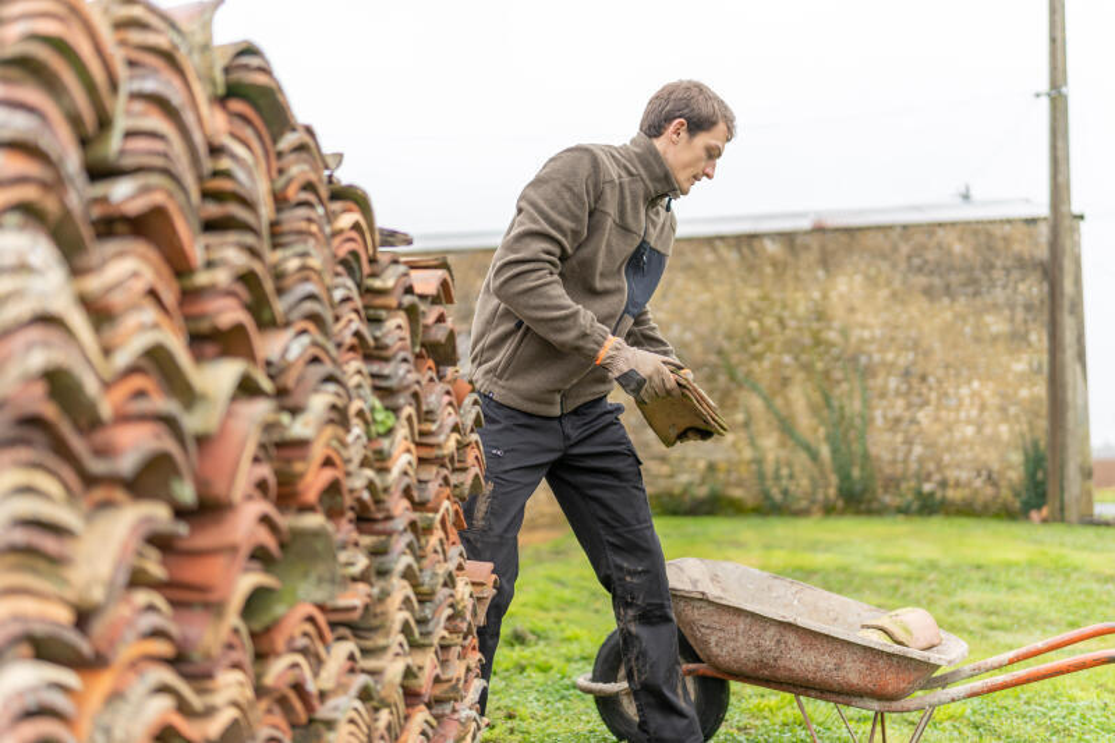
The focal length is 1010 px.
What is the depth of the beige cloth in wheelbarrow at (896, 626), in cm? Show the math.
Edge pixels: (862, 624), (939, 644)
True span ≈ 29.6 cm
Apparent span = √((939 - 862)² + (644 - 624)²) = 80 px
Distance from the camera = focal length · true span / apparent span = 1010 · 29.6 / 80 = 373.7 cm
